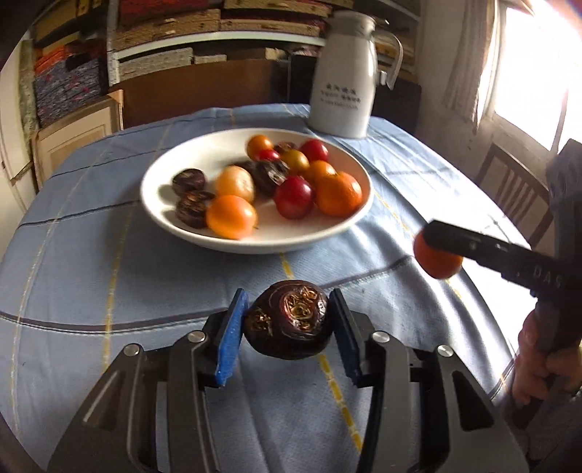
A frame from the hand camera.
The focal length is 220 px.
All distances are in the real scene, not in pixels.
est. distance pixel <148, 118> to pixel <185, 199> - 1.07 meters
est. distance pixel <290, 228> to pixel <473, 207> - 0.35 meters
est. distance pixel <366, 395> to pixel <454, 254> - 0.11 meters
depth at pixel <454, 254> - 0.12 meters
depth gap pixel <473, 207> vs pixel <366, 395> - 0.19 meters
